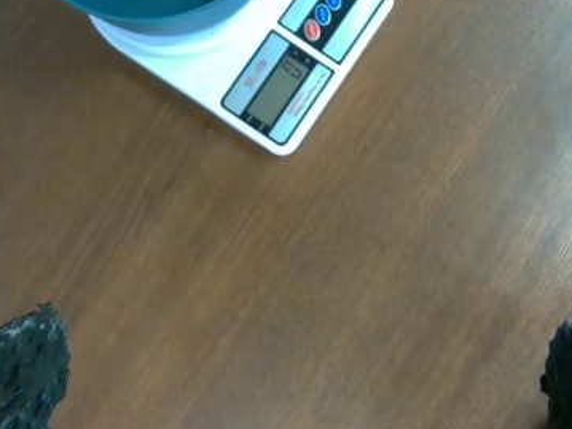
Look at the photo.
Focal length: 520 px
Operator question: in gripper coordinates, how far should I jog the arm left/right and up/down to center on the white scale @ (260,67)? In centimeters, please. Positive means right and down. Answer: -4.1, 3.2
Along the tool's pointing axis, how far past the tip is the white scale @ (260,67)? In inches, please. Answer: 11.6
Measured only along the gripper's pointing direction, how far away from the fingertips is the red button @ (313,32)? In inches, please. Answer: 12.4
